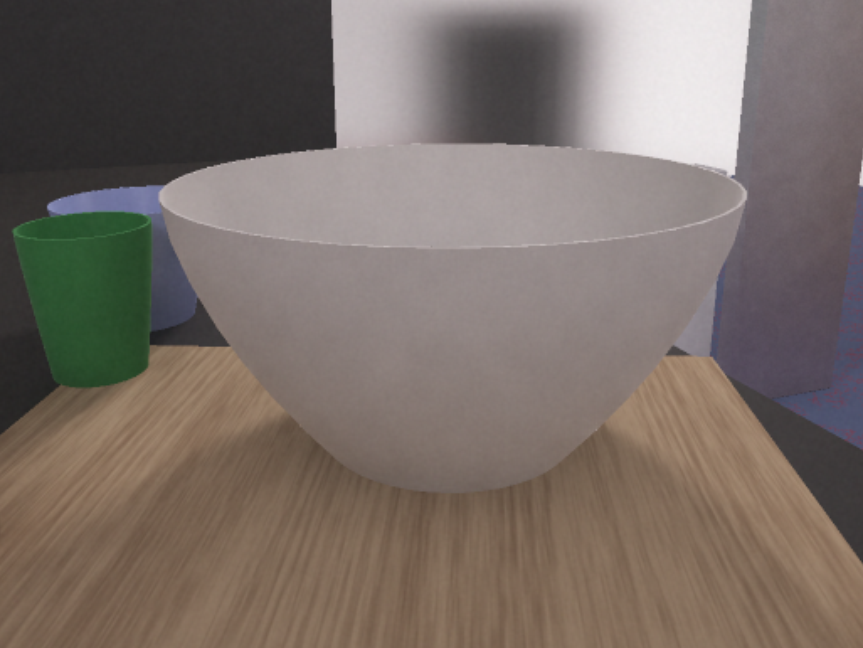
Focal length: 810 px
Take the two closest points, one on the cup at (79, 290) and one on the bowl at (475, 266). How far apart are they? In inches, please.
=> 2.1
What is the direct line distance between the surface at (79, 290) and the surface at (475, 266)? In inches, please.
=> 9.7
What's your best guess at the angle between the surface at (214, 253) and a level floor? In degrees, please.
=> 81
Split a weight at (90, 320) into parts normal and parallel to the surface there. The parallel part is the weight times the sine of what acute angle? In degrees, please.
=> 83
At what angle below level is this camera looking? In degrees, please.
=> 20
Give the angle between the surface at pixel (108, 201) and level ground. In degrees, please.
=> 78
